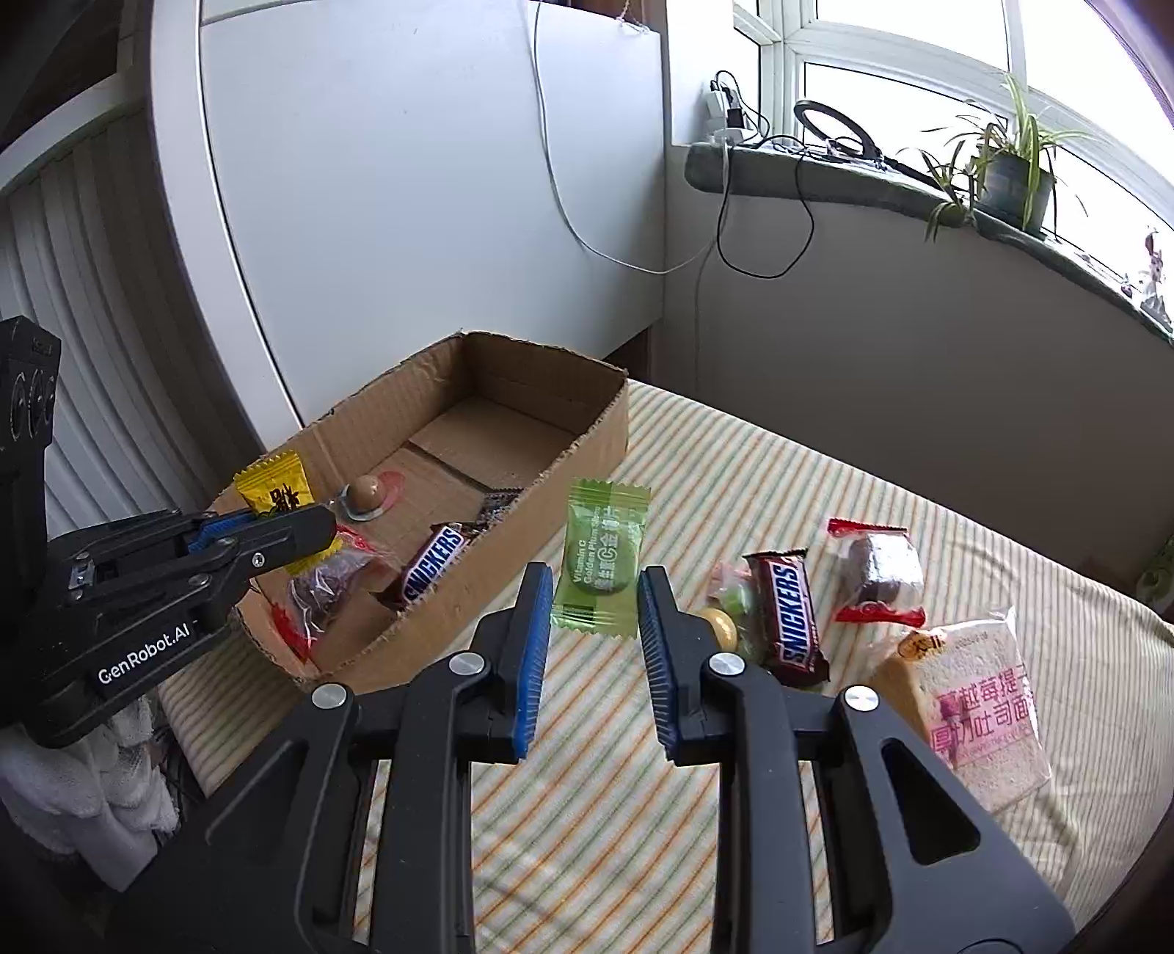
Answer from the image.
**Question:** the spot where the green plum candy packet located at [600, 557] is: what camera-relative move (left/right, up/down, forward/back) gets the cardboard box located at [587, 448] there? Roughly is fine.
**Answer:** 0 cm right; 3 cm down; 12 cm back

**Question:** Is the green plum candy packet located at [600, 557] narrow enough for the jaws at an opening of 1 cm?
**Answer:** nope

